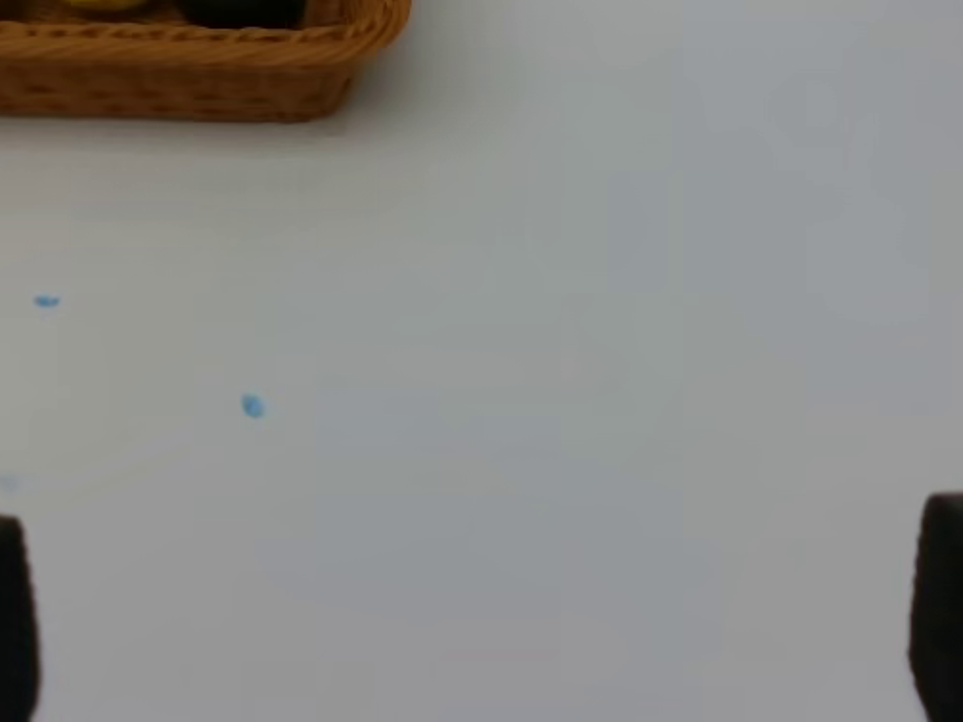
In the photo, the orange basket at (113, 73) is found to the left of the gripper.
Only counting the approach direction, the orange basket at (113, 73) is forward of the fingertip plane by 16 inches.
